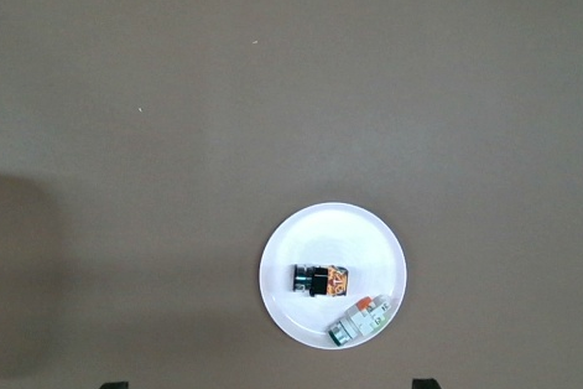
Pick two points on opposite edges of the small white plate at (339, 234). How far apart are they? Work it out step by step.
Real size ≈ 18.2 cm
Edges: (332, 203), (332, 348)
Size in pixels = 348 - 203 = 145 px
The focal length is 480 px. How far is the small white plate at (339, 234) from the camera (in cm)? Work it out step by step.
Depth = focal length * real size / size in pixels = 480 * 18.2 / 145 = 60.2 cm
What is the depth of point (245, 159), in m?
0.608
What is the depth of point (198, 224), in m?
0.608
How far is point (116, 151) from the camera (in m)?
0.602
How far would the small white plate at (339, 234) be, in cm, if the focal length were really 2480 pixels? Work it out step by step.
Depth = focal length * real size / size in pixels = 2480 * 18.2 / 145 = 311.3 cm
